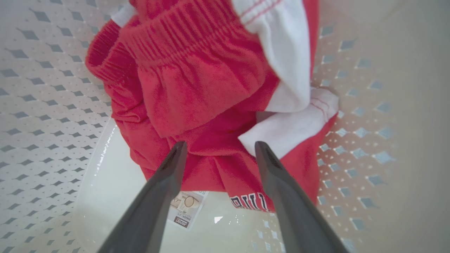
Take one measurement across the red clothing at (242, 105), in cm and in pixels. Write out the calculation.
Physical size ≈ 17.4 cm
Edge pixels: (111, 105), (338, 105)
Size in pixels = 338 - 111 = 227 px
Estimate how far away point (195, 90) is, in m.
0.08
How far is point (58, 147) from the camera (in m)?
0.14
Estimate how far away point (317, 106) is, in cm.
11.4
